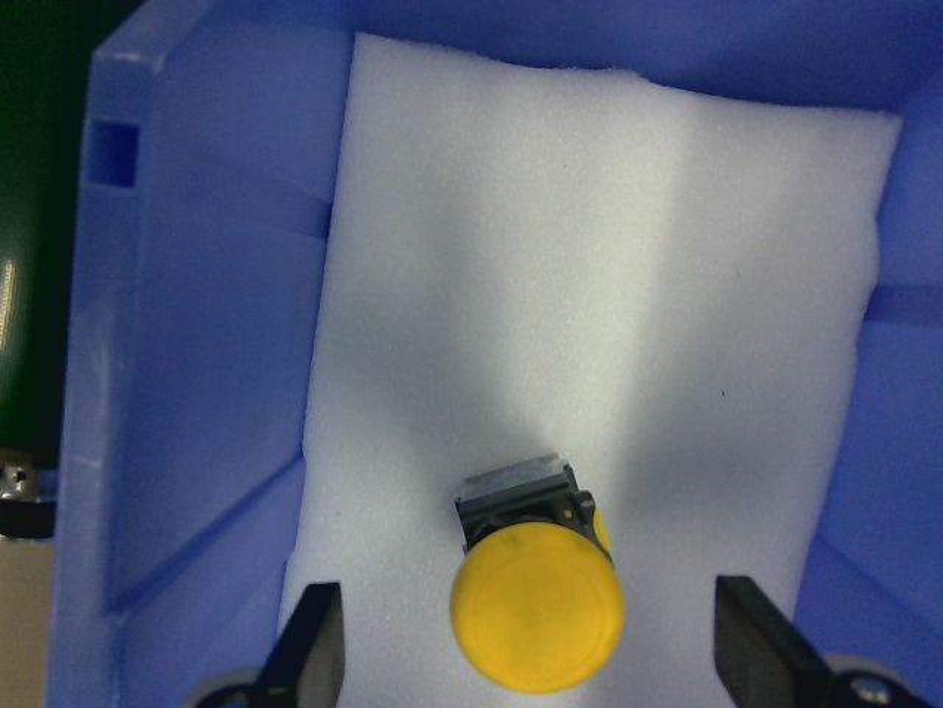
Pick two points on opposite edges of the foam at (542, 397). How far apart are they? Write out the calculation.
Actual size ≈ 16.0 cm
Endpoints: (314, 365), (836, 440)
Size in pixels = √((836 - 314)² + (440 - 365)²) = 527 px
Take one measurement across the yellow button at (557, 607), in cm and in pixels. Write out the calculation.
Actual size ≈ 4.0 cm
Endpoints: (451, 607), (622, 607)
Size in pixels = 622 - 451 = 171 px
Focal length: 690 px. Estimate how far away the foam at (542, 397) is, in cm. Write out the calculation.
Distance = focal length × actual size / size in pixels = 690 × 16.0 / 527 = 20.9 cm
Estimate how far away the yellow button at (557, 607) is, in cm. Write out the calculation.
Distance = focal length × actual size / size in pixels = 690 × 4.0 / 171 = 16.1 cm
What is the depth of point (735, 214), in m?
0.206
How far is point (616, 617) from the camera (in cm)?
15.8
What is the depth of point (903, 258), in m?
0.189
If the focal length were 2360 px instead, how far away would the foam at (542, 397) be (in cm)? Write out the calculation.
Distance = focal length × actual size / size in pixels = 2360 × 16.0 / 527 = 71.7 cm
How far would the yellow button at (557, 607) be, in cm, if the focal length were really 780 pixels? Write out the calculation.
Distance = focal length × actual size / size in pixels = 780 × 4.0 / 171 = 18.2 cm
